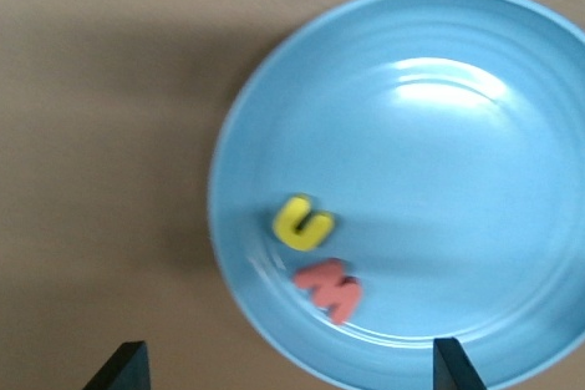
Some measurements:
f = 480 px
**Question:** For a straight-on approach to the yellow letter near 303,222, what lateral and vertical repositioning does the gripper need first?
**Answer:** right: 1mm and up: 26mm

**Question:** How far is the red letter near 332,287 from my fingertips?
**Answer:** roughly 78mm

**Question:** To center the gripper's aim on the blue plate near 520,181, which vertical direction in the camera picture?
**Answer:** up

**Question:** Quick one: lateral offset from the jaws to the blue plate near 520,181?
**Answer:** right: 105mm

**Question:** Can you tell how far the blue plate near 520,181 is from the camera?
**Answer:** roughly 228mm

